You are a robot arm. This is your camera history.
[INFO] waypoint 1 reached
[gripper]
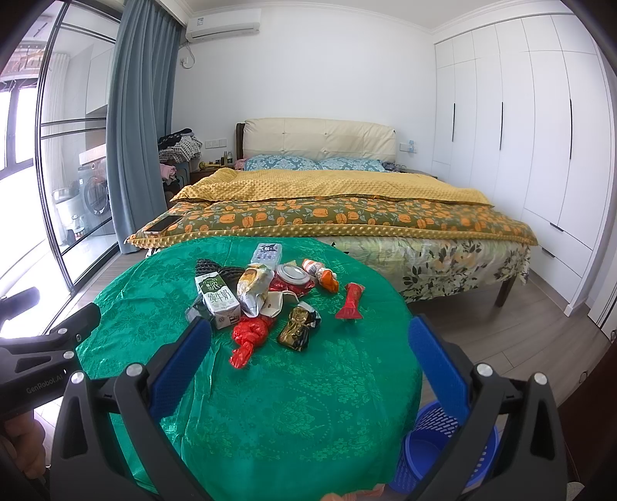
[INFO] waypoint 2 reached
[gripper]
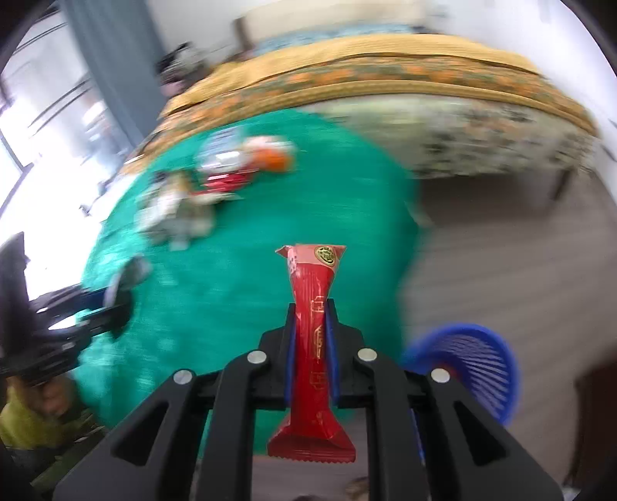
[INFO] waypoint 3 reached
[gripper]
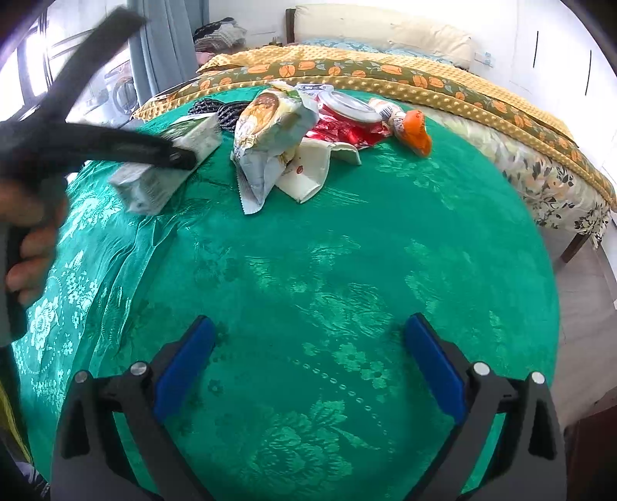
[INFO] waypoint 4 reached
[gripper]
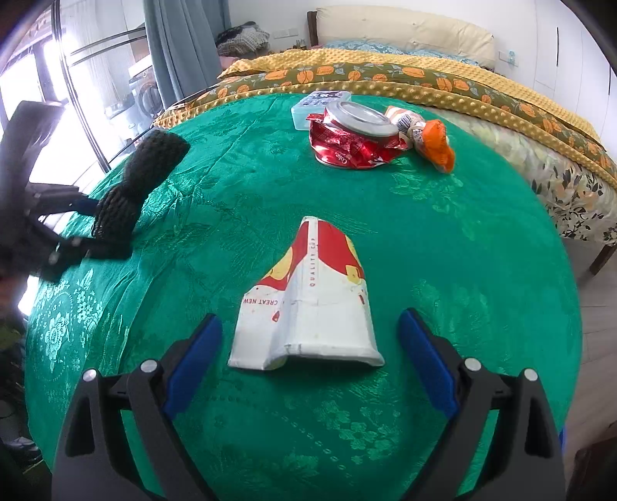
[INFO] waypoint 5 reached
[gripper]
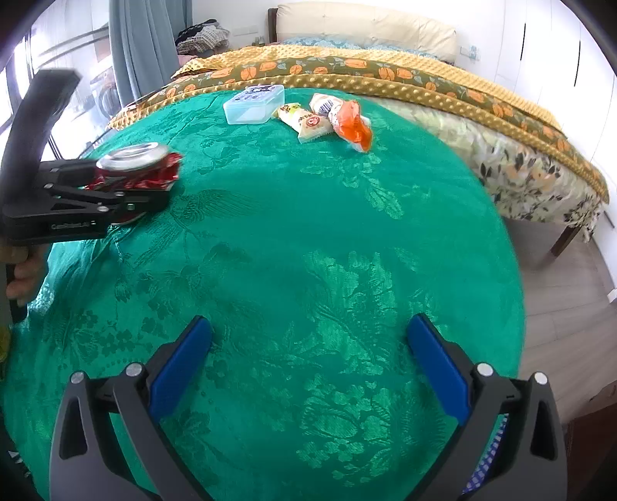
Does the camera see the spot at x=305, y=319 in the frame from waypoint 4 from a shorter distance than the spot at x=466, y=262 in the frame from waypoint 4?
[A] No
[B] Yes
[B]
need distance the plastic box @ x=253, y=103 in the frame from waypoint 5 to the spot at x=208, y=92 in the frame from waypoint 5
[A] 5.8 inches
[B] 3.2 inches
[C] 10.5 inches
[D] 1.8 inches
[C]
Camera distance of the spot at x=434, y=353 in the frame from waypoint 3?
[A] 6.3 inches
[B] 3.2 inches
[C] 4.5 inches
[B]
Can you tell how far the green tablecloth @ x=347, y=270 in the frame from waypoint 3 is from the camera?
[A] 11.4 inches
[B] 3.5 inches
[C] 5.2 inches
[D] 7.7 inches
[C]
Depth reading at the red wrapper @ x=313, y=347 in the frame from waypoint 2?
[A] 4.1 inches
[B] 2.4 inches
[A]
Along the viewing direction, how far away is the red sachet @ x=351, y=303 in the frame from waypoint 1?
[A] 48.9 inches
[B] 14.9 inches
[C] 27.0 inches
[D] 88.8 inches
[B]
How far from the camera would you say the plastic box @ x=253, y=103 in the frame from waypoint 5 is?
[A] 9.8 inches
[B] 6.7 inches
[A]
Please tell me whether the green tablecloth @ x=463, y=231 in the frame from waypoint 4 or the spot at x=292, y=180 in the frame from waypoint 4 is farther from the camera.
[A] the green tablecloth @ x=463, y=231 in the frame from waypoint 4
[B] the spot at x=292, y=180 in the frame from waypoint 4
[B]
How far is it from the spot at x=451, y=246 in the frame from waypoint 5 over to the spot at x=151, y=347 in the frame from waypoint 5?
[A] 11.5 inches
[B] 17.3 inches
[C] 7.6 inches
[C]
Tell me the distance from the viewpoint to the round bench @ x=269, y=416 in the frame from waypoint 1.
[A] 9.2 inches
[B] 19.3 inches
[A]
